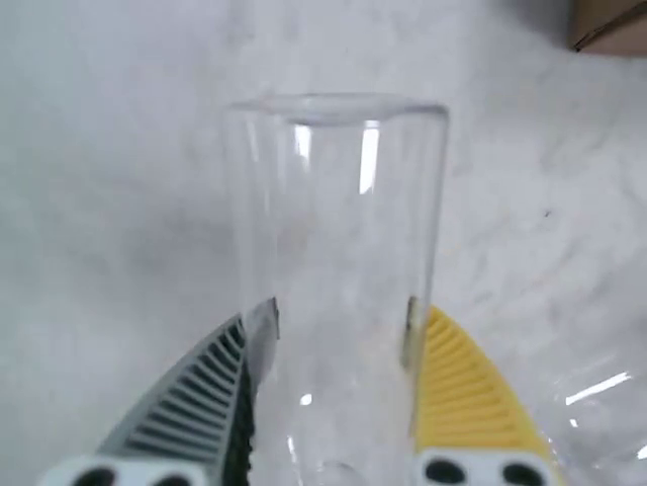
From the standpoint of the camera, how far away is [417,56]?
160 mm

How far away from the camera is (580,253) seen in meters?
0.166

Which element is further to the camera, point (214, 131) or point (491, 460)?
point (214, 131)

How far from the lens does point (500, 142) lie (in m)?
0.163

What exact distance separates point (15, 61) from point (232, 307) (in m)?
0.117

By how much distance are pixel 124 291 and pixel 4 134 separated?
0.071m

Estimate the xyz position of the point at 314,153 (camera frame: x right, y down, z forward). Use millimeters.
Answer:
(-4, -31, 154)

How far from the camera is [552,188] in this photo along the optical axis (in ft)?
0.538

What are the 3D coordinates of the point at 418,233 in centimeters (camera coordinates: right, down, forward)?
(3.2, -0.4, 15.9)

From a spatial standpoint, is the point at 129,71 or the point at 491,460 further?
the point at 129,71

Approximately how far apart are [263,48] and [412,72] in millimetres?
53

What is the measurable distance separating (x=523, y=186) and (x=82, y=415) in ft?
0.606

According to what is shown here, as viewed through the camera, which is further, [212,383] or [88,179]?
[88,179]

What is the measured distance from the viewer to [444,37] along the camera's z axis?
160 millimetres

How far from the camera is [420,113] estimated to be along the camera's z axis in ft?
0.522

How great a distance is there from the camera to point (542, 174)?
16.3 centimetres

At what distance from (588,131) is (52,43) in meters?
0.193

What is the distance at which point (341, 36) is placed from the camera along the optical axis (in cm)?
16.0

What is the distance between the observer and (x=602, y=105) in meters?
0.161

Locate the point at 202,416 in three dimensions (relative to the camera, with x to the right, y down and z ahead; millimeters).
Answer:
(-23, 32, 87)

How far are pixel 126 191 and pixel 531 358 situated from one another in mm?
161
